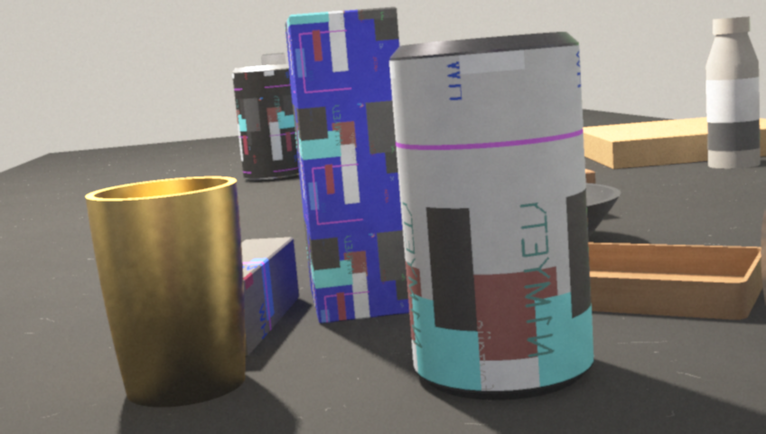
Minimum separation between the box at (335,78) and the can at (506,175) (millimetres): 60
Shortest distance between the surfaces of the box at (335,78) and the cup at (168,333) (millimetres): 57
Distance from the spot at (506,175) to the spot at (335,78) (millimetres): 136
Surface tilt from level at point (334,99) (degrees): 90
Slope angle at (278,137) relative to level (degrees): 90
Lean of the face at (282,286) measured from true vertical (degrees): 0
